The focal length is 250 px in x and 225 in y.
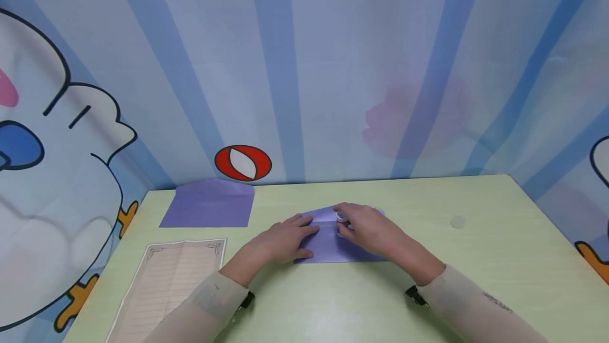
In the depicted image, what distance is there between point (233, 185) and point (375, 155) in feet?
1.256

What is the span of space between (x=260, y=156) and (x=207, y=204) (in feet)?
0.617

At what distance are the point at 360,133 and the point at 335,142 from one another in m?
0.062

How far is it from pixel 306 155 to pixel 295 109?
148 millimetres

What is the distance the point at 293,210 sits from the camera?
0.626m

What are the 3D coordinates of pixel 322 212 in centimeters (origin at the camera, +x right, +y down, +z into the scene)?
(4.3, 11.5, 62.1)

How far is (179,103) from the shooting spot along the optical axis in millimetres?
487

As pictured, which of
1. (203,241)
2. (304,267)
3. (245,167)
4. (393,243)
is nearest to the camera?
(393,243)

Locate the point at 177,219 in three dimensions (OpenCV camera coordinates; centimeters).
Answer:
(-31.2, 12.9, 60.0)

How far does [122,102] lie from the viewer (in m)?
0.482

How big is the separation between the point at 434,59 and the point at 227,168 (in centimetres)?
51.8

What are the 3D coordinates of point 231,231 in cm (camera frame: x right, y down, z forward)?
(-17.4, 15.7, 58.2)

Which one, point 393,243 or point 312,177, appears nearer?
point 393,243

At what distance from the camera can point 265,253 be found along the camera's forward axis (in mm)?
427

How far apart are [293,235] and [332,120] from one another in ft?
0.911

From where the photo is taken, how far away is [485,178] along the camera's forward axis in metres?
0.682

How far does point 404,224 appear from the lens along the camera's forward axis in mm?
559

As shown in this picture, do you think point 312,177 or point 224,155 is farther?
point 312,177

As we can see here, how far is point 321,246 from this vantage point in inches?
21.61

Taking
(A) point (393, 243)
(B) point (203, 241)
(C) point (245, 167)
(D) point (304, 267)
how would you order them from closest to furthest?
1. (A) point (393, 243)
2. (D) point (304, 267)
3. (B) point (203, 241)
4. (C) point (245, 167)

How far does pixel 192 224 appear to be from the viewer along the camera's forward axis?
0.598 meters

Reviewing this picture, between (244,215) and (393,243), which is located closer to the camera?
(393,243)

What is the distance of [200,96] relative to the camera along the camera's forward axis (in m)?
0.480
